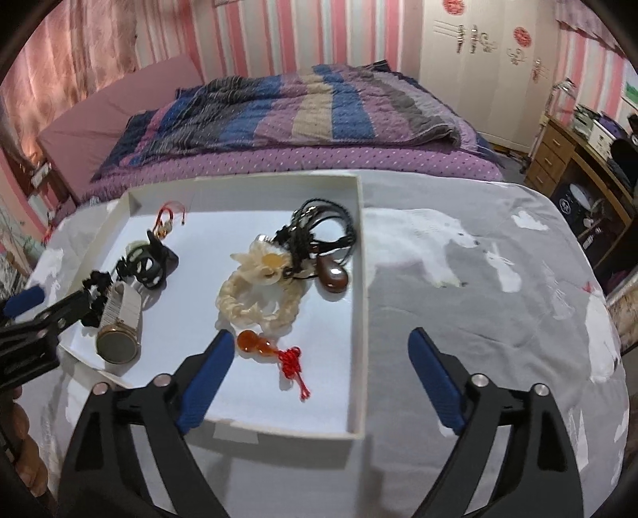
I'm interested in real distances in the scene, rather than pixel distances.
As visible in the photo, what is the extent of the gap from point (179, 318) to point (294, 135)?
2.903 ft

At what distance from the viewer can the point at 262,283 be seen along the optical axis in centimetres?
18.5

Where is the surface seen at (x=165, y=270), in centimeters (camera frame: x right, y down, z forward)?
(-15.6, 0.9, 21.2)

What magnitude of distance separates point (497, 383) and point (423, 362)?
0.138 meters

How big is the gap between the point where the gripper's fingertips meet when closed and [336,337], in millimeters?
61

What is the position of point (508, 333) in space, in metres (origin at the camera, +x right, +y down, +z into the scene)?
(0.176, 0.067, 0.172)

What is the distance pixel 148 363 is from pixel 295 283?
15.8 centimetres

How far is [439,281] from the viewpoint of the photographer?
0.690 ft

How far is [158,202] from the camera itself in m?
0.277

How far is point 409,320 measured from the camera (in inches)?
7.52

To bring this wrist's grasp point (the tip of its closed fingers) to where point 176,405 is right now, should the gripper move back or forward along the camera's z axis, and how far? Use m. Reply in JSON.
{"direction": "back", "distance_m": 0.070}

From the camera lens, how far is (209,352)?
87 millimetres

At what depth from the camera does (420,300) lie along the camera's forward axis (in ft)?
0.660

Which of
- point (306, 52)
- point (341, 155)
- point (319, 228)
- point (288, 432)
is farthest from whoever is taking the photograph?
point (306, 52)

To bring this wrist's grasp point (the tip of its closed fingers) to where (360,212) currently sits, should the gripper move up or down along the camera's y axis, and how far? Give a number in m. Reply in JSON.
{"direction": "up", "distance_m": 0.082}

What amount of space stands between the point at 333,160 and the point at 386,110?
0.473 meters

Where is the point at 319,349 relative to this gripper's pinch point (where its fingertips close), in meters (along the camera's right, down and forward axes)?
(-0.001, 0.031, 0.051)

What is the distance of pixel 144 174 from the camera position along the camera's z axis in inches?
35.87

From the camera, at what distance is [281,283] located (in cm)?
20.1

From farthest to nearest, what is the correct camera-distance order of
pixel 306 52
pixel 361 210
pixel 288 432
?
pixel 306 52, pixel 361 210, pixel 288 432

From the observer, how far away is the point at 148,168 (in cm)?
92.3

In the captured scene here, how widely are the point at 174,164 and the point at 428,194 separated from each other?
1.080 metres

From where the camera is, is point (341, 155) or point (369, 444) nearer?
point (369, 444)

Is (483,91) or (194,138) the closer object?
(194,138)

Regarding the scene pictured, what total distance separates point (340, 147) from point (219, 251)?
78.3 cm

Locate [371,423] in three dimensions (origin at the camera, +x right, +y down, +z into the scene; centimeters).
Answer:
(3.6, 11.6, 14.5)

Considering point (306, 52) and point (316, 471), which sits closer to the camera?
point (316, 471)
